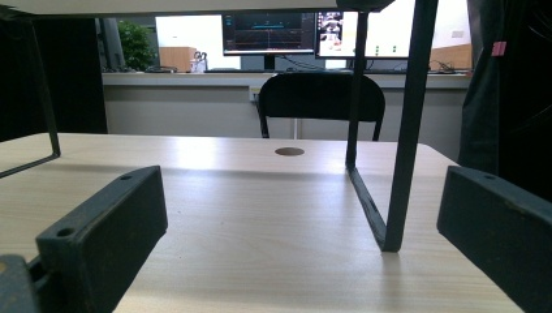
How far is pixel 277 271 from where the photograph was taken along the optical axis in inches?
8.11

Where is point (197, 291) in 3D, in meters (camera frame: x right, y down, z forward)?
(-0.052, 0.089, 0.187)

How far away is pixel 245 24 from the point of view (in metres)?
1.82

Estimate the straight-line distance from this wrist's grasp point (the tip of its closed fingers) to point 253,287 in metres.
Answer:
0.12

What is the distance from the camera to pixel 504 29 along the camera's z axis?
42.53 inches

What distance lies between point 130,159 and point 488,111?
1.35 meters

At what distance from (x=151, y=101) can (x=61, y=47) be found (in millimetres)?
478

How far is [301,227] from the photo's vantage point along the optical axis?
264mm

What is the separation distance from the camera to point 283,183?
1.179ft

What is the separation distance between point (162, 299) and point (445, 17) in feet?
8.24

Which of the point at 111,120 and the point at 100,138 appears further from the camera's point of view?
the point at 111,120

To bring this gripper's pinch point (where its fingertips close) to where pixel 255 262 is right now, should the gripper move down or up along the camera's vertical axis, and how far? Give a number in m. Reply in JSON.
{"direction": "down", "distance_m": 0.074}

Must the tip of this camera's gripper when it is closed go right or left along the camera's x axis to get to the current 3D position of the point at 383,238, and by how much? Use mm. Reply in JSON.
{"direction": "right", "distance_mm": 84}

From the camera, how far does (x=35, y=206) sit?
0.973ft

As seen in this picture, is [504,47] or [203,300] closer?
[203,300]

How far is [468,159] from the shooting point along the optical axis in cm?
126.4

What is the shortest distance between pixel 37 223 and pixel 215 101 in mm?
1410

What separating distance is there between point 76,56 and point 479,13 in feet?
5.75

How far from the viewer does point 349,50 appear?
1743 millimetres

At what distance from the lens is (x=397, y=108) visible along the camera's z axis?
154.0 cm

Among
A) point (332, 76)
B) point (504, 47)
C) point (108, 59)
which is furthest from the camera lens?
point (108, 59)

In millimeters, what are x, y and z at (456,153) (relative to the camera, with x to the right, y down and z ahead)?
(988, -16, 1539)

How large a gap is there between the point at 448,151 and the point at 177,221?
164.3cm

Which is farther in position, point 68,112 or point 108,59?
point 108,59

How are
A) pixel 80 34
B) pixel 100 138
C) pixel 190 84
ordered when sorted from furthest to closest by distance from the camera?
1. pixel 190 84
2. pixel 80 34
3. pixel 100 138

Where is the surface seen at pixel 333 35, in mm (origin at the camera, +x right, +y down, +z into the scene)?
(360, -738, 1737)

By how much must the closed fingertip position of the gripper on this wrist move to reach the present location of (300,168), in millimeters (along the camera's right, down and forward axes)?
(27, 12, 299)
